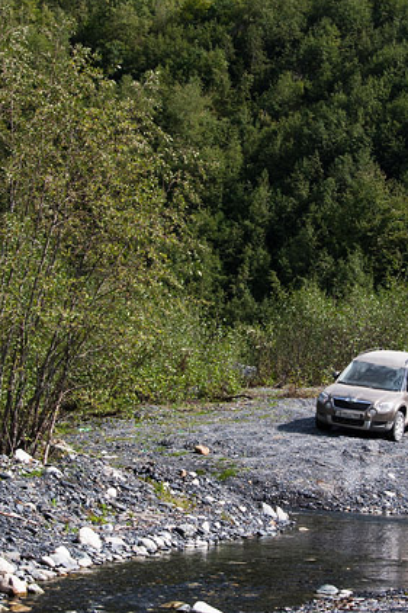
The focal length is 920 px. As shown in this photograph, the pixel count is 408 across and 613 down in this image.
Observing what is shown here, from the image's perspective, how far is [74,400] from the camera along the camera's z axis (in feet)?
55.0

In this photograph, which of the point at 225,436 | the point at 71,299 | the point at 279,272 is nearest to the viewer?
the point at 71,299

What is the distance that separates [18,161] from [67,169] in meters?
0.73

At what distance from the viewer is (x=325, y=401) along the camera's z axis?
67.4ft

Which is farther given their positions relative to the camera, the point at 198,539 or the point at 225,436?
the point at 225,436

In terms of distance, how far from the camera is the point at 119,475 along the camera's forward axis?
1476 cm

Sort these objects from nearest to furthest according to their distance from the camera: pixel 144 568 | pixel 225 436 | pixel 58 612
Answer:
pixel 58 612, pixel 144 568, pixel 225 436

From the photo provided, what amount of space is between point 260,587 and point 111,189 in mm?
6530

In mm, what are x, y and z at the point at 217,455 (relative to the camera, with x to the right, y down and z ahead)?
(255, 2863, 17774)

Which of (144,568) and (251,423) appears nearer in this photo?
(144,568)

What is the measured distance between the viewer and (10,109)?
13848 mm

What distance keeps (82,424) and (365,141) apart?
2203 inches

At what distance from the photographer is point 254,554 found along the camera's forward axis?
12637 mm

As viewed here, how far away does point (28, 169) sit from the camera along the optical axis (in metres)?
13.7

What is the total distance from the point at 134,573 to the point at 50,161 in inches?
243

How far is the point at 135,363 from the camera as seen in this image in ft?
56.4

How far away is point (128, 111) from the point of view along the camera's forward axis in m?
15.1

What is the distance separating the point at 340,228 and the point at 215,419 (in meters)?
46.1

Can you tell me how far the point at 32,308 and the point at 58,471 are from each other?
95.5 inches

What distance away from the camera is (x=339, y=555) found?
1266cm

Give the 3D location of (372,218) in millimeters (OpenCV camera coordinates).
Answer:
(11957, -6240, 64939)

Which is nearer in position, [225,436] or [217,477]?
[217,477]

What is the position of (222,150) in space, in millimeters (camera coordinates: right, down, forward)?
(1575, -12951, 76206)
